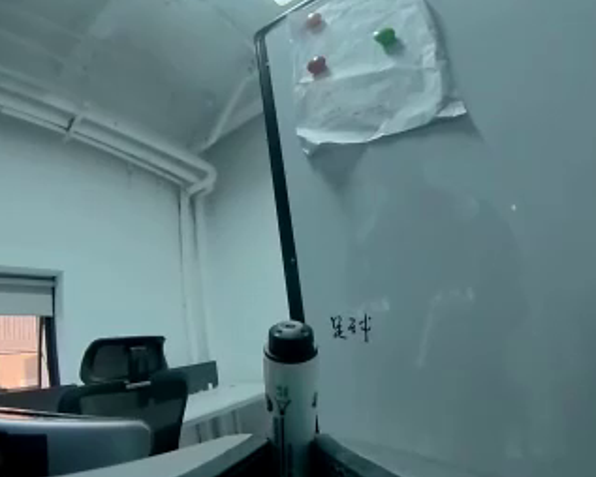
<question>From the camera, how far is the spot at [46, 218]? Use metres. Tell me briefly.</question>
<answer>About 1.74 metres.</answer>
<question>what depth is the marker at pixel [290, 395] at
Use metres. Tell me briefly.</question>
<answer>Around 0.08 metres.</answer>
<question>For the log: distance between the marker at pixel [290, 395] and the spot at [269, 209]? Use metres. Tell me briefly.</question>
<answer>Estimated: 2.57 metres.</answer>
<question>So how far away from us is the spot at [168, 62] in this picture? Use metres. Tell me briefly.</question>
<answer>2.39 metres from the camera.</answer>
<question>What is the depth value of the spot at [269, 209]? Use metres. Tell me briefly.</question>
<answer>2.62 metres.</answer>
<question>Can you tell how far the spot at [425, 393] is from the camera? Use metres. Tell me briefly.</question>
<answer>0.24 metres, roughly.</answer>
